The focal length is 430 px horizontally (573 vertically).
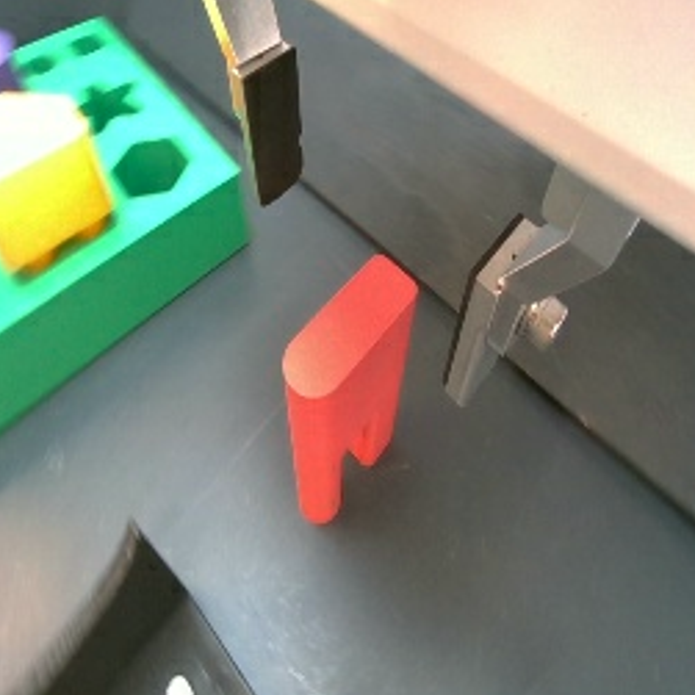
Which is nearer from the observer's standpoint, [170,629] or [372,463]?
[170,629]

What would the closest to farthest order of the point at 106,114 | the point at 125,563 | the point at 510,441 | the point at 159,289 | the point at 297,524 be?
the point at 125,563 → the point at 297,524 → the point at 510,441 → the point at 159,289 → the point at 106,114

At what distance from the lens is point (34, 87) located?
33.3 centimetres

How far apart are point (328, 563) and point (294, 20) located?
0.32 meters

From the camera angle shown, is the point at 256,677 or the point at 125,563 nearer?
the point at 125,563

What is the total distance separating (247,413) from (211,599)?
0.268 ft

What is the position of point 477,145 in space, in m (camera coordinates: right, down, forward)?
(0.086, -0.100, 0.285)

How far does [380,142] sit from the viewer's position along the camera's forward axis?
0.32 meters

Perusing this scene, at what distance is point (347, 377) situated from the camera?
16.2 centimetres

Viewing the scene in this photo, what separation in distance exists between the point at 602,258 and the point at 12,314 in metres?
0.28

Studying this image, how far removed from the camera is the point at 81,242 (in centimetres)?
25.7

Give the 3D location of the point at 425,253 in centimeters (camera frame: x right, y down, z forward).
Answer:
(5.5, -5.0, 30.6)

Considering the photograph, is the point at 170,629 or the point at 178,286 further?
the point at 178,286

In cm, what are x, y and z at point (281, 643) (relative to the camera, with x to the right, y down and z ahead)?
(-3.2, 10.9, 20.9)

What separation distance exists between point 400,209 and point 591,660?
0.23m

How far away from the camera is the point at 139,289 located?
278 mm

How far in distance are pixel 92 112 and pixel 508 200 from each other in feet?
1.04

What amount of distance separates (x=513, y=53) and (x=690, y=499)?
9.91 inches

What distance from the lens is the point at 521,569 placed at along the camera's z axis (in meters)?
0.23

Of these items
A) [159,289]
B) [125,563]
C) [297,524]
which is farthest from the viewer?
[159,289]

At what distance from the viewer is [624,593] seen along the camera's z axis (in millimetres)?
225

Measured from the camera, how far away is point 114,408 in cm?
26.4

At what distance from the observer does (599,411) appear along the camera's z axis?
256mm
